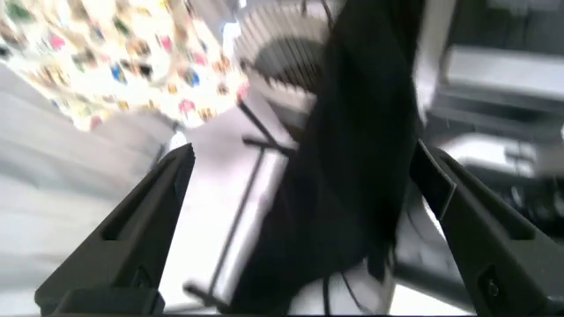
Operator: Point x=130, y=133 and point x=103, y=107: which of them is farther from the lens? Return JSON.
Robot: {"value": "point x=130, y=133"}
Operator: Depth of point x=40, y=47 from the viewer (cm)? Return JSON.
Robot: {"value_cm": 56.6}
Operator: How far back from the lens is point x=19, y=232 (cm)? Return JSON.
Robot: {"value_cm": 112.9}
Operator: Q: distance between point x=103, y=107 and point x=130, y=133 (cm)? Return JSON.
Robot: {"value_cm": 77.3}
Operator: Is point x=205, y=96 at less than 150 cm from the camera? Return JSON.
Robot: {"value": true}
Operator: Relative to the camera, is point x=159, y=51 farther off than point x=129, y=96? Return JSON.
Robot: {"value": false}
